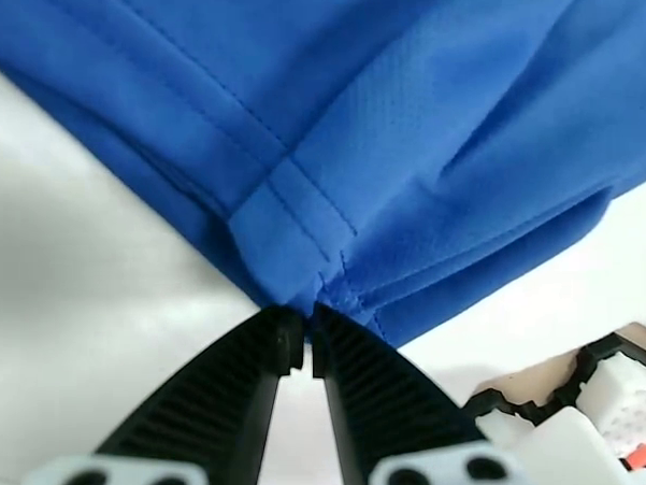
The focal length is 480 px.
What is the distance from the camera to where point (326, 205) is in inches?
4.40

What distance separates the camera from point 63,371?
0.142 metres

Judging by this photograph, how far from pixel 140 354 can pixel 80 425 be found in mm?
36

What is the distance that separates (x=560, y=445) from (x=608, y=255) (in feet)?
0.235

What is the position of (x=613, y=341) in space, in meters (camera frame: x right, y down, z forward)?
(0.120, 0.041, 0.200)

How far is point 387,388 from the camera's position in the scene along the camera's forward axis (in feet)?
0.318

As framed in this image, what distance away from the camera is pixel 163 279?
0.429ft

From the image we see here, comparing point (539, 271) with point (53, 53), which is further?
point (539, 271)

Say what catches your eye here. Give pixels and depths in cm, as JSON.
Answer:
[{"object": "blue shirt", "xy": [416, 148], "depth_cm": 11.1}]

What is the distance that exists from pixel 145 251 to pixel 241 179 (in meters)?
0.034

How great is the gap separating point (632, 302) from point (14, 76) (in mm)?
208

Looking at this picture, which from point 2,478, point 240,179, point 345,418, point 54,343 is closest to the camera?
point 345,418

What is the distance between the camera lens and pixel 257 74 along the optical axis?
106 millimetres

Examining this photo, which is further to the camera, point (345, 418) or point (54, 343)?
point (54, 343)

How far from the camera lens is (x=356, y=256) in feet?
0.424

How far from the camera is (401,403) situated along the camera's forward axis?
3.65 inches

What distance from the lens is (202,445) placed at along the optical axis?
3.25 inches

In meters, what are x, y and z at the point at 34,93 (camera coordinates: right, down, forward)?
(-0.057, -0.030, 0.098)
